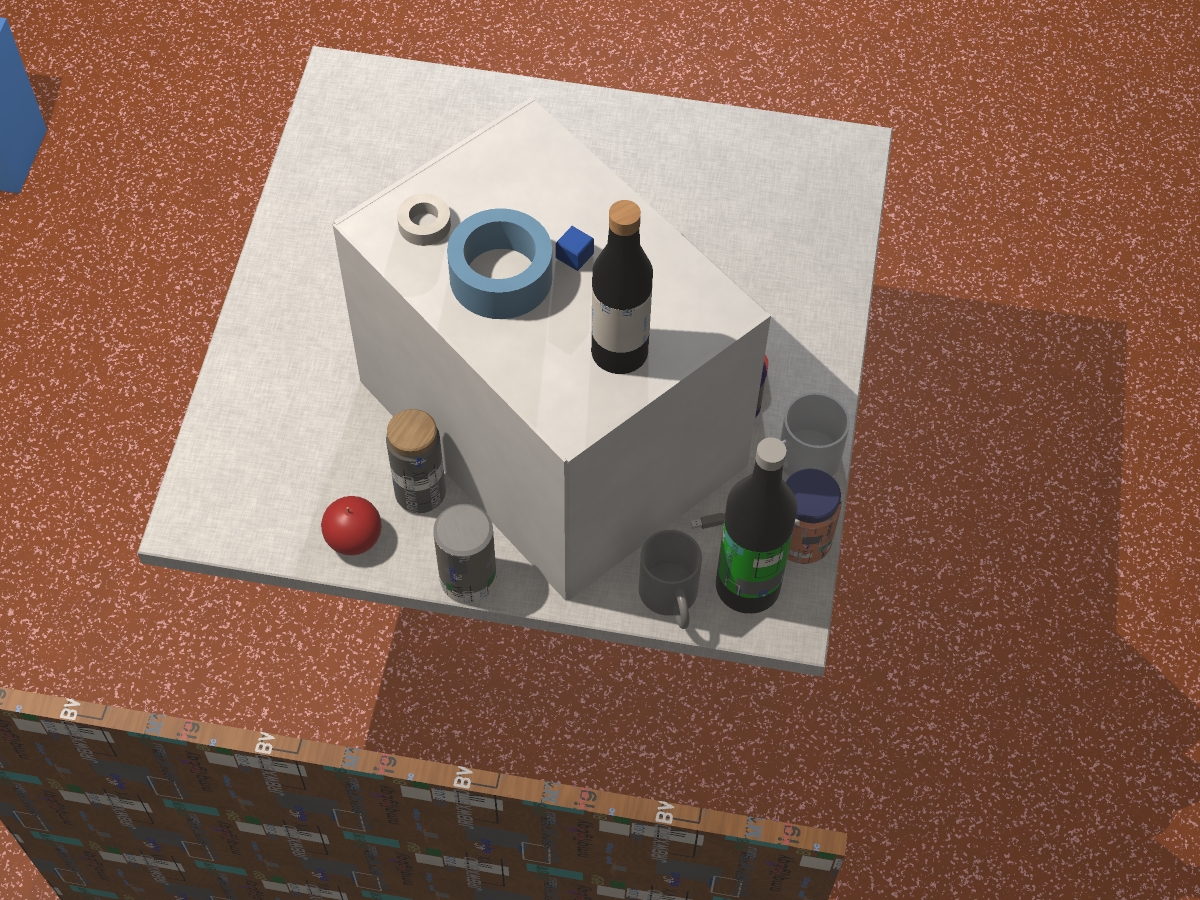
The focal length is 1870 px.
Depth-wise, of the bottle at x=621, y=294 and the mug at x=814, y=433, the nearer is the bottle.
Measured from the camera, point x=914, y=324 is 10.5 ft away.
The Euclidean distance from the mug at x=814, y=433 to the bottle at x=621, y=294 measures 1.7 ft.
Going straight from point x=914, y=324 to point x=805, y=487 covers 3.8 ft.
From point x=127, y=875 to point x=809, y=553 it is 2.7 ft.
